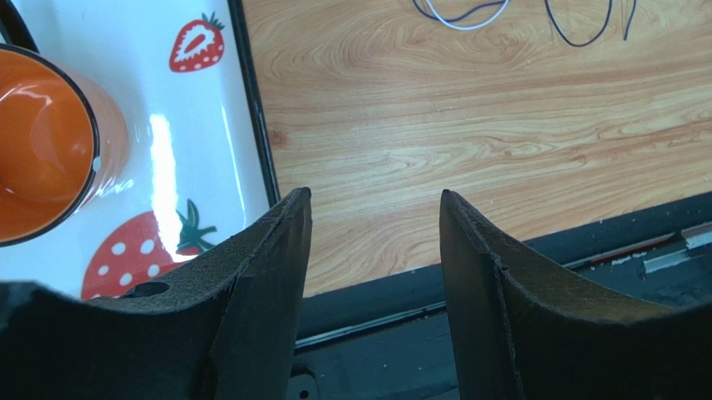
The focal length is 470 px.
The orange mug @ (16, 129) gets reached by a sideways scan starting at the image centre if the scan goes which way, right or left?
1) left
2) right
1) left
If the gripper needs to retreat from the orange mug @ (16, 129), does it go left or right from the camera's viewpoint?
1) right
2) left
1) right
